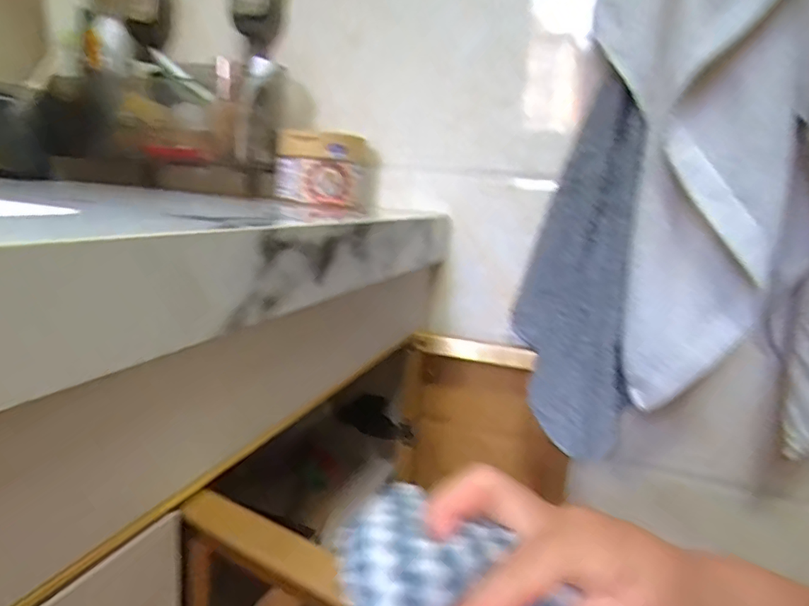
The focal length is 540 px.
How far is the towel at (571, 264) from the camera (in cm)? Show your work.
Edges: (612, 71), (586, 457)
Real size ≈ 37.9 cm
Apparent size = √((612 - 586)² + (457 - 71)²) = 387 px
Distance from the camera = focal length · real size / apparent size = 540 · 37.9 / 387 = 52.9 cm
